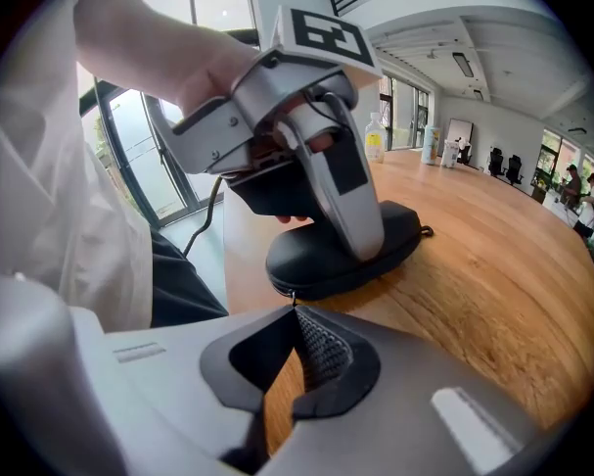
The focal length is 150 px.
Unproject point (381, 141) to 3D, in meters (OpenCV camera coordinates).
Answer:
(0.290, -0.328, 0.415)

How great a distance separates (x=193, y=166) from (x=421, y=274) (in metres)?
0.228

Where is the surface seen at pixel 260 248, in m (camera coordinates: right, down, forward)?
(-0.049, 0.014, 0.197)

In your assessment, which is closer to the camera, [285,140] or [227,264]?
[285,140]

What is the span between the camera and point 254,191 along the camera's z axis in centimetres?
14.1

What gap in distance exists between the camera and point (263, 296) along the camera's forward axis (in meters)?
0.141

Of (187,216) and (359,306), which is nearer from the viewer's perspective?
(359,306)

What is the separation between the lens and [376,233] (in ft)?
0.334

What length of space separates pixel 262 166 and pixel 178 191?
9.024 feet

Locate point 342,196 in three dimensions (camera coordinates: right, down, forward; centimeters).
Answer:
(2.9, -2.7, 9.2)

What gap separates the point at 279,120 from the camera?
8.8 cm

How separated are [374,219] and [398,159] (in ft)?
1.932

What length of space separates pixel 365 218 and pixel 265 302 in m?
0.114

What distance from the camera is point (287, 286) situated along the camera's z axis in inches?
4.88

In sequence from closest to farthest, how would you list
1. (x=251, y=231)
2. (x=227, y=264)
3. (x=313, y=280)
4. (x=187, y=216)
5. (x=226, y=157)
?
(x=226, y=157)
(x=313, y=280)
(x=227, y=264)
(x=251, y=231)
(x=187, y=216)

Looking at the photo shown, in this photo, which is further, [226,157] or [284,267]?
[284,267]

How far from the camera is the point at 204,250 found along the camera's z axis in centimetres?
158.6

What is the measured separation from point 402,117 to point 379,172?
198.01 inches

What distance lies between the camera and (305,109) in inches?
3.18

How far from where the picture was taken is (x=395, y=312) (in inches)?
4.21

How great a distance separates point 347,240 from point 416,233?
0.300ft

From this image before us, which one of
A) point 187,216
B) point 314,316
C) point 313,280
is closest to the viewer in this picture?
point 314,316

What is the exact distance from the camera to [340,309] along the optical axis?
12.1 cm
